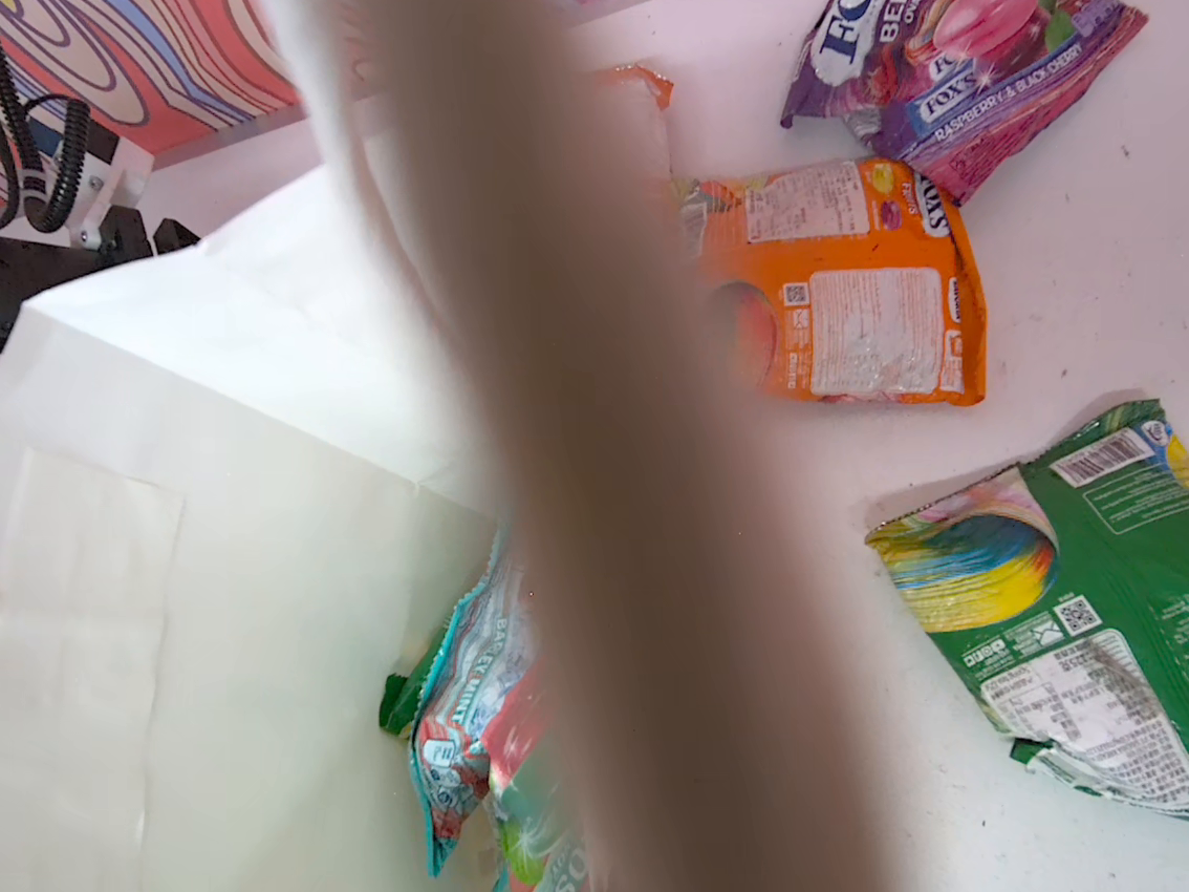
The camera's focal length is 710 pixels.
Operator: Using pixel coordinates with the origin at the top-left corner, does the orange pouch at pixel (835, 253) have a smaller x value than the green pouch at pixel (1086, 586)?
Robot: yes
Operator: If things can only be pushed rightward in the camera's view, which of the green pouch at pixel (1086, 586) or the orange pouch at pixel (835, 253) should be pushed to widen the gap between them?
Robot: the green pouch
